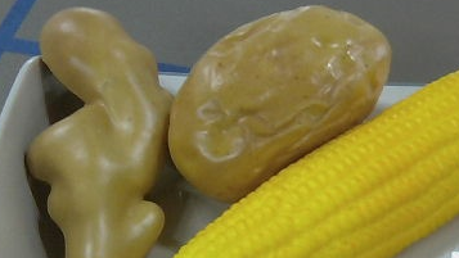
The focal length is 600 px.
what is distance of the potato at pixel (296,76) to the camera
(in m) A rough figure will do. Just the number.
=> 0.21
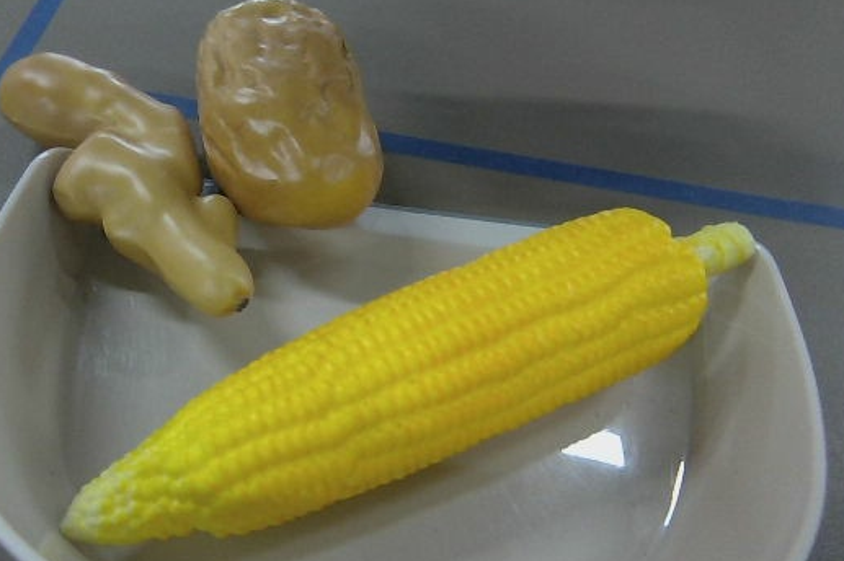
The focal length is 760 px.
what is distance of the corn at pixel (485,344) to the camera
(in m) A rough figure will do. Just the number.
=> 0.19
